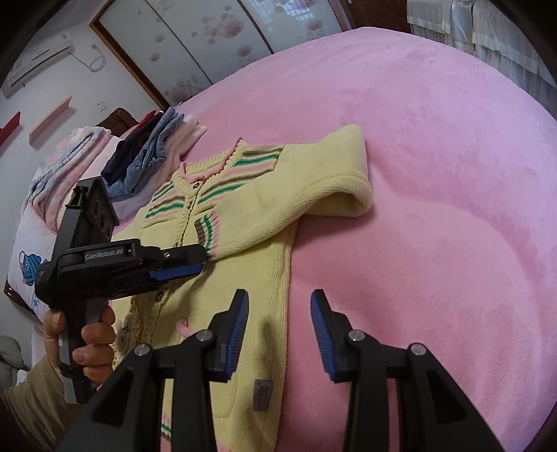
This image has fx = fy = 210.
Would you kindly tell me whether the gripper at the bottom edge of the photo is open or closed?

The gripper at the bottom edge is open.

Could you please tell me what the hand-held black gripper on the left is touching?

A yellow garment's striped sleeve end

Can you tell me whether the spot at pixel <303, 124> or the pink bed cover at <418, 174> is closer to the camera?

The pink bed cover at <418, 174> is closer.

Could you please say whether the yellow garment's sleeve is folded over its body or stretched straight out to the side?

Folded over its body

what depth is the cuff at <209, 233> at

Looks like 226 mm.

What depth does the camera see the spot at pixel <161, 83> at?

Around 1609 mm.

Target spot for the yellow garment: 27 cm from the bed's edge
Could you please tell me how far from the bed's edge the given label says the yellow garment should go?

27 cm

